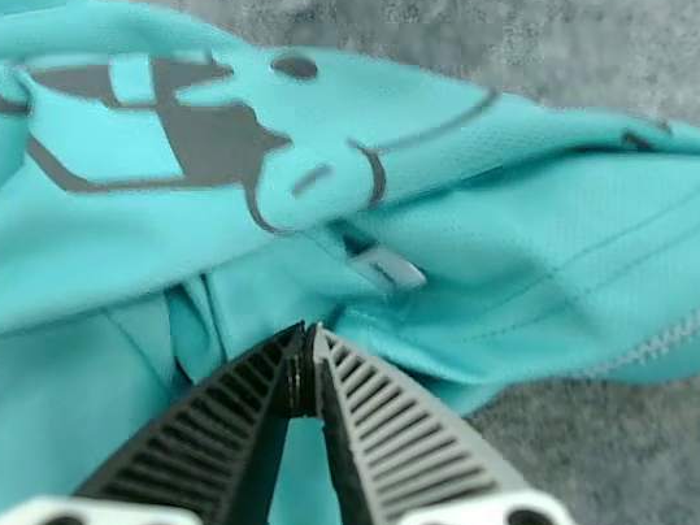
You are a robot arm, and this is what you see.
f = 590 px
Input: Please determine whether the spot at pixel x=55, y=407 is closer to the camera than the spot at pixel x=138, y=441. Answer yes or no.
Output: No
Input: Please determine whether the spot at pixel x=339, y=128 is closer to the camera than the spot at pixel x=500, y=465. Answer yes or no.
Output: No
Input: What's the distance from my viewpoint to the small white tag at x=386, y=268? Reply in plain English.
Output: It's about 13.8 centimeters away.
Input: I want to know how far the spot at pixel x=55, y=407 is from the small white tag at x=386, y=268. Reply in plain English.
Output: approx 8.2 centimeters
